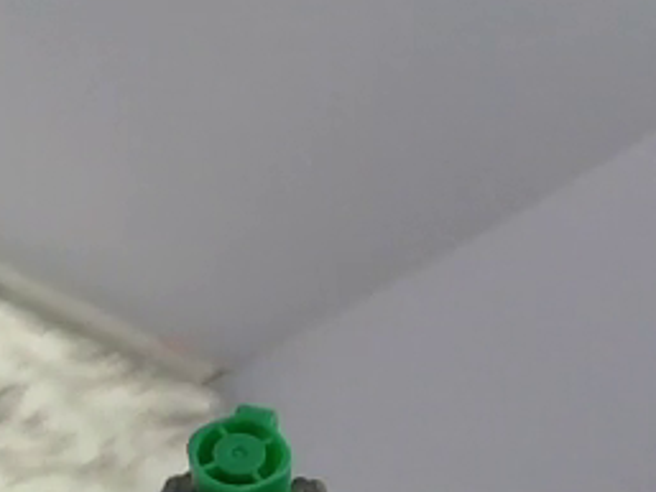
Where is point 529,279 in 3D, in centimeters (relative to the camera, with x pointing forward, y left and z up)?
(95.5, -19.0, -3.3)

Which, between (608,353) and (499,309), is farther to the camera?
(499,309)

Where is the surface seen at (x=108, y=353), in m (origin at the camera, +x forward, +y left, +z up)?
(0.873, 0.194, -0.095)

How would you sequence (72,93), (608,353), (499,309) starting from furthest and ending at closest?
(499,309)
(608,353)
(72,93)

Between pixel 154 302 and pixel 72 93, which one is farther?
pixel 154 302

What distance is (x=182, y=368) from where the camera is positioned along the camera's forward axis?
0.98 m

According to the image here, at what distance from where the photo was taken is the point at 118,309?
2.992ft

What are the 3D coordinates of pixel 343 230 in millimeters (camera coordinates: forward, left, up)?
(919, -13, 12)

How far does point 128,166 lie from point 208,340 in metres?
0.30

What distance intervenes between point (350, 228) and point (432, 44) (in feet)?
0.72

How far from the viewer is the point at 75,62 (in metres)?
0.66

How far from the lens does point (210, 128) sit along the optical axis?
0.75 m

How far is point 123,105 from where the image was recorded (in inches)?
27.69

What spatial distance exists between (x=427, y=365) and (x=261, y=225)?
0.23 metres

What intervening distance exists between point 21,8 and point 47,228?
218 millimetres

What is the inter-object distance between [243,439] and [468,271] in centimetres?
88.3

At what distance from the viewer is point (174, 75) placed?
69.6 centimetres

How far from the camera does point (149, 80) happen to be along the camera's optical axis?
2.272 ft

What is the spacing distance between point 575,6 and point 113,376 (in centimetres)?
47.4

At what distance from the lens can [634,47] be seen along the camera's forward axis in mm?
829

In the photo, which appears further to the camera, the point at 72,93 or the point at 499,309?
the point at 499,309

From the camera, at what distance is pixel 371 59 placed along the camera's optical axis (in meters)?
0.74

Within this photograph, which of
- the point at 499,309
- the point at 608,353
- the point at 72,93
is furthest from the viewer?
the point at 499,309
